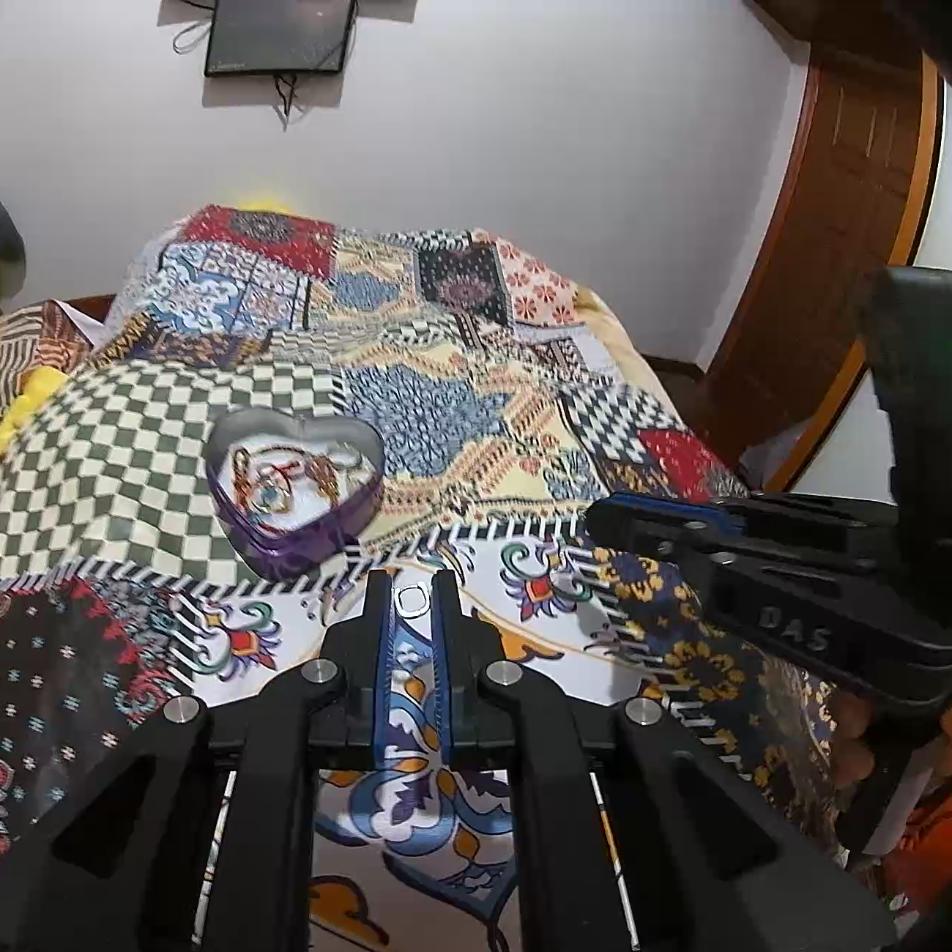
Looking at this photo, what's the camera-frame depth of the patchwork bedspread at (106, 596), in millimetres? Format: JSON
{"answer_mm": 168}
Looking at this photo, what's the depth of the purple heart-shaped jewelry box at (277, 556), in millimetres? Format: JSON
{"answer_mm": 206}
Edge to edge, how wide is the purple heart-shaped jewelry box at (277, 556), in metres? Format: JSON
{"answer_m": 0.091}
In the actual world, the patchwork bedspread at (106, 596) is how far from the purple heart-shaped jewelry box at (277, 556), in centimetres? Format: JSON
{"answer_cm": 8.8}
